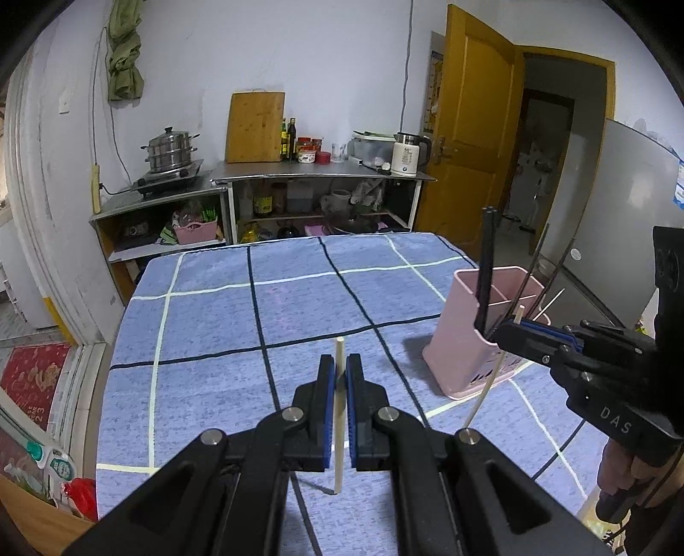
So which is further, the point at x=230, y=93 or the point at x=255, y=301?

point at x=230, y=93

In this picture, how far from the camera is the point at x=449, y=335? Measure in cm. Digits only.

30.3

Who's closer to the camera, the point at x=217, y=375 or the point at x=269, y=507?

point at x=269, y=507

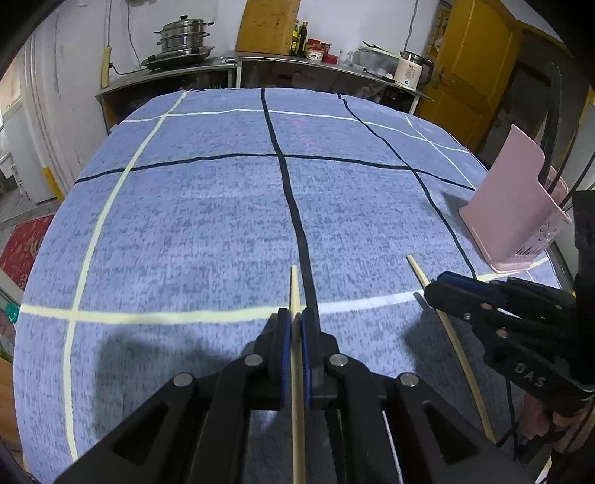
So which is further, the point at x=424, y=141 or the point at x=451, y=102?

point at x=451, y=102

In this picture, how far from the camera is the point at x=254, y=435? Measure in cm. Digits only.

8.6

Who's closer to the camera, the point at x=227, y=194 or the point at x=177, y=291?

point at x=177, y=291

